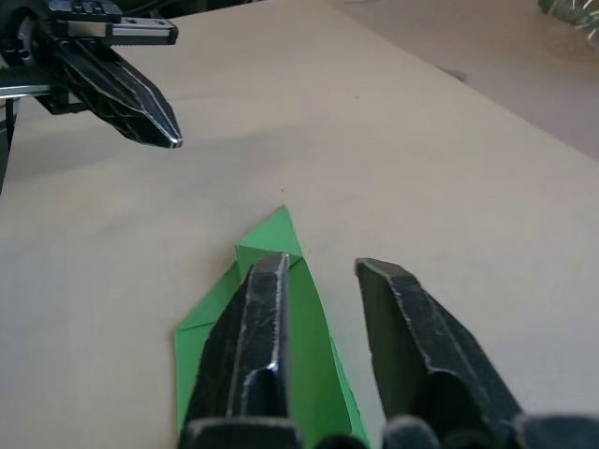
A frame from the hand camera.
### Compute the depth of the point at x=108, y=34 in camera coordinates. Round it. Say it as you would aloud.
Seven inches

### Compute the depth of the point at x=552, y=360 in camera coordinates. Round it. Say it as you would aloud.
Six inches

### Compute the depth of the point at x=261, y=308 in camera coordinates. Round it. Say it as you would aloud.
Three inches

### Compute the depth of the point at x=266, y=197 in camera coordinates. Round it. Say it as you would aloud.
Nine inches

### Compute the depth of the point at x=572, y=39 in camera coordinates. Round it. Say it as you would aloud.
Thirteen inches

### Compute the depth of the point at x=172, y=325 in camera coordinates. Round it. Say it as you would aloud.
Seven inches

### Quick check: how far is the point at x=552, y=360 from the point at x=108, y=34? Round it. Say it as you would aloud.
Ten inches

